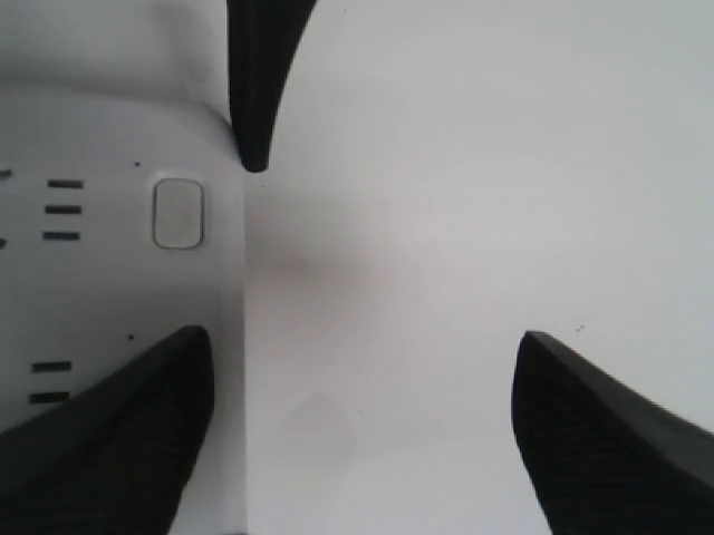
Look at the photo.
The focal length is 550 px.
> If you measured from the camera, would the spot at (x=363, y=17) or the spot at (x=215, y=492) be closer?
Of the spot at (x=363, y=17) and the spot at (x=215, y=492), the camera is closer to the spot at (x=215, y=492).
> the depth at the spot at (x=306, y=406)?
Along the camera's viewing axis, the spot at (x=306, y=406) is 15.8 cm out.
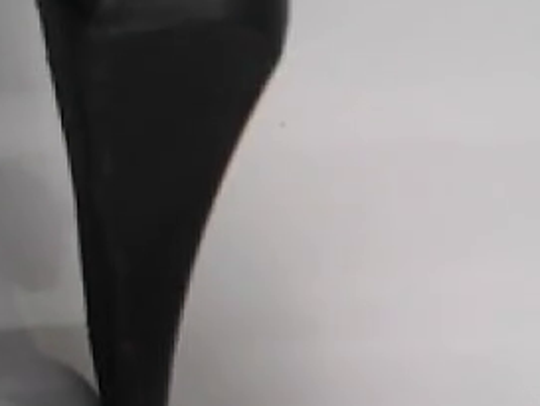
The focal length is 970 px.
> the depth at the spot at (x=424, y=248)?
Along the camera's viewing axis, the spot at (x=424, y=248) is 19.5 cm out.
